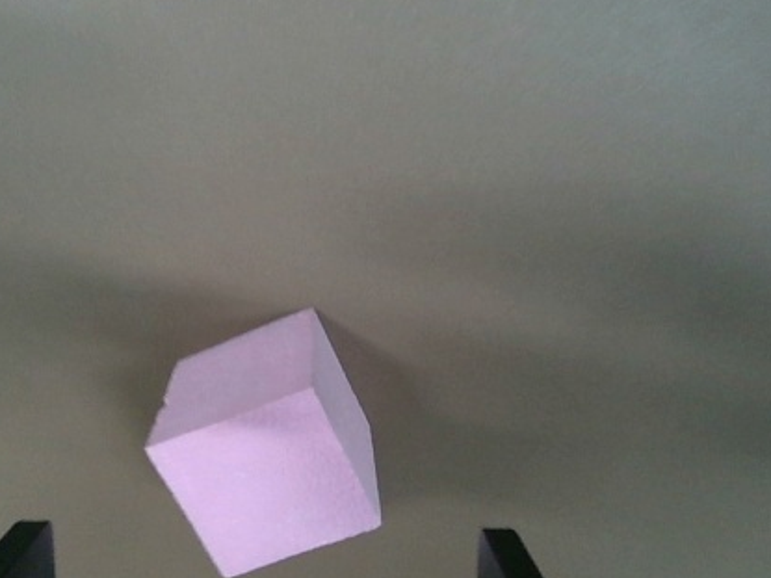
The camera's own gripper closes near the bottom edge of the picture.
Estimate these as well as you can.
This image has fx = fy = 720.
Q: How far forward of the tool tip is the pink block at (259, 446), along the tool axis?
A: Roughly 2.7 inches
